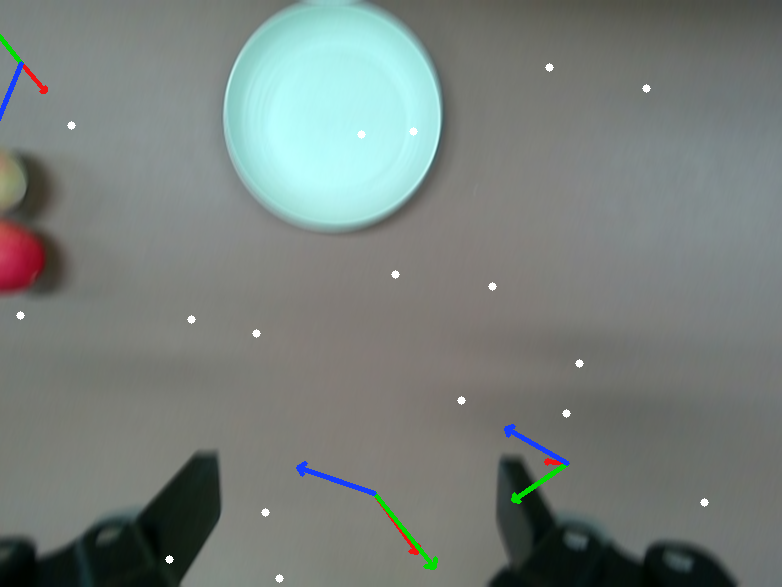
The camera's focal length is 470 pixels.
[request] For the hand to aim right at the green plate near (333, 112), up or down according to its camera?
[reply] up
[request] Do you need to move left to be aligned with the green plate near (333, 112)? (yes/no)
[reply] yes
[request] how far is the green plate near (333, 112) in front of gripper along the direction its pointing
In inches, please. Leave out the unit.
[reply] 14.6
